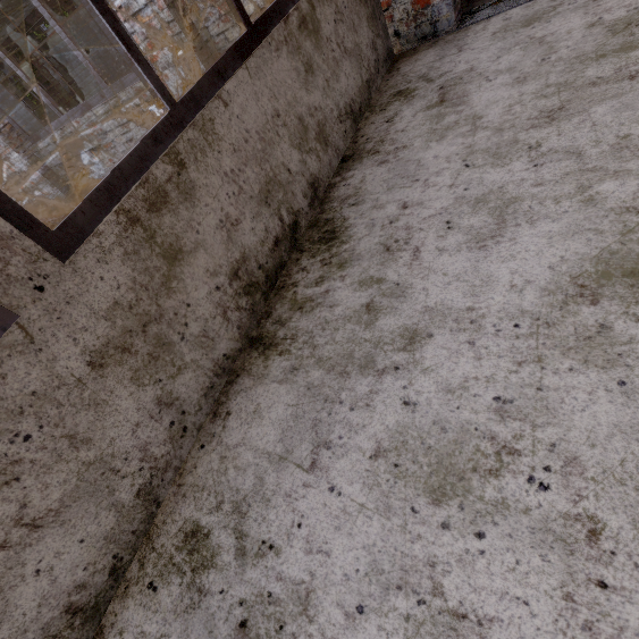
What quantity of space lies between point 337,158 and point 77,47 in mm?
4181

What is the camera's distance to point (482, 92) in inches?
87.2

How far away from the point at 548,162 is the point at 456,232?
508 mm

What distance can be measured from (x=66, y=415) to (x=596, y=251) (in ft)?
6.11

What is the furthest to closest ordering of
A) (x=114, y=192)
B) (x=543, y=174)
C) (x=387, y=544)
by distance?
(x=543, y=174)
(x=114, y=192)
(x=387, y=544)

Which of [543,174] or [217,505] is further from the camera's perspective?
[543,174]

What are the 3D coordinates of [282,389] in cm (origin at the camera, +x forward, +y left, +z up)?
(153, 16, -30)

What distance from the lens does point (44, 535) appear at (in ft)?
3.69

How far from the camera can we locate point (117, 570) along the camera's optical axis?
1309 mm

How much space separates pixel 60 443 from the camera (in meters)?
1.16

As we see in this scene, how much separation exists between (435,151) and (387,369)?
55.1 inches

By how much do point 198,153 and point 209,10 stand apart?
293 centimetres

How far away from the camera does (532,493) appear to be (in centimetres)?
92

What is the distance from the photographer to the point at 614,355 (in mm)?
1030

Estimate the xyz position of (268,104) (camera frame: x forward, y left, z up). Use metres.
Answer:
(1.93, 0.26, 1.10)

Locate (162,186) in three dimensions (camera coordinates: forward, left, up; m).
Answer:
(1.44, 0.60, 0.51)

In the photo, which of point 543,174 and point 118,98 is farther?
point 118,98

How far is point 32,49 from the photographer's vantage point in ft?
57.7

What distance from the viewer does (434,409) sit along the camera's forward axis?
46.4 inches

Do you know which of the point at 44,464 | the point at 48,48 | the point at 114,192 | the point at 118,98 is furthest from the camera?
the point at 48,48

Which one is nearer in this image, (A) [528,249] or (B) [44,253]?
(B) [44,253]

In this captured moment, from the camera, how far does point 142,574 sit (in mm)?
1299

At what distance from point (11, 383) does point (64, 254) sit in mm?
416
